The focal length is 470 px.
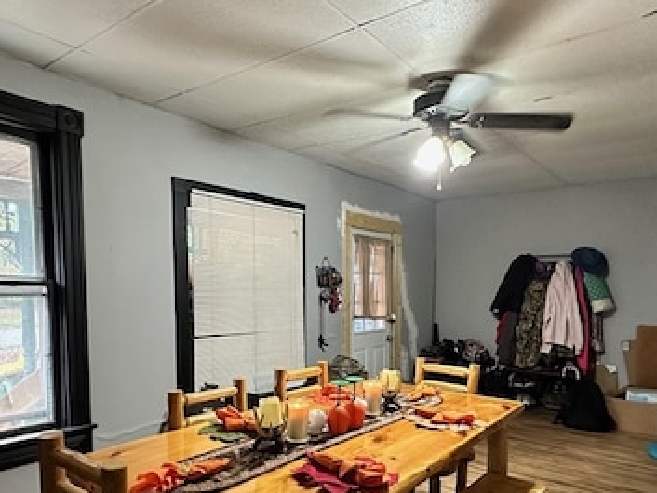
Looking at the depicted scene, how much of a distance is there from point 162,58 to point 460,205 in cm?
407

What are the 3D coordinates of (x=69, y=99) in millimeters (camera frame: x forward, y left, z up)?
(2687, 1363, 735)

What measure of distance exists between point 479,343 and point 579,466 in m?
2.15

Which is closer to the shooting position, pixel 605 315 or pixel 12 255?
pixel 12 255

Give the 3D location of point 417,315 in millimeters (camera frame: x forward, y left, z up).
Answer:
(5467, -1050, -855)

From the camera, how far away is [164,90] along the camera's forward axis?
111 inches

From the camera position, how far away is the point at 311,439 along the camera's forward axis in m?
1.69

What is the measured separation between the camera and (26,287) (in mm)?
2486

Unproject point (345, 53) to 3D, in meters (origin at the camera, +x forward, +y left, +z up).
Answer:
(2.34, -0.08, 0.84)

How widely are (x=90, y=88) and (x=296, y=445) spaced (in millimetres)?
2267

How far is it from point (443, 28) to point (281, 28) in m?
0.66

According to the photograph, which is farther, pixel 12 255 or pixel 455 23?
pixel 12 255

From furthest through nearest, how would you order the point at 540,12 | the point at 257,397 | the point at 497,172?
1. the point at 497,172
2. the point at 257,397
3. the point at 540,12

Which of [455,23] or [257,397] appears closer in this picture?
[455,23]

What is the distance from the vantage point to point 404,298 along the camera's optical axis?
17.2 feet

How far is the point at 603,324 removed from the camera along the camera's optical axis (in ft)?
15.7

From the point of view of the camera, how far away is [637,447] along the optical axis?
3.72m

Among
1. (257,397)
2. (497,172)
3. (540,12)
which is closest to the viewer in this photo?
(540,12)

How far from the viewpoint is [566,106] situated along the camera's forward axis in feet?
9.53

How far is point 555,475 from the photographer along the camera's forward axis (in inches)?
125

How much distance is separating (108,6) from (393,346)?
3.91m

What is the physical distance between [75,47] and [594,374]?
5.04 meters

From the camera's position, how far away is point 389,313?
16.4 feet
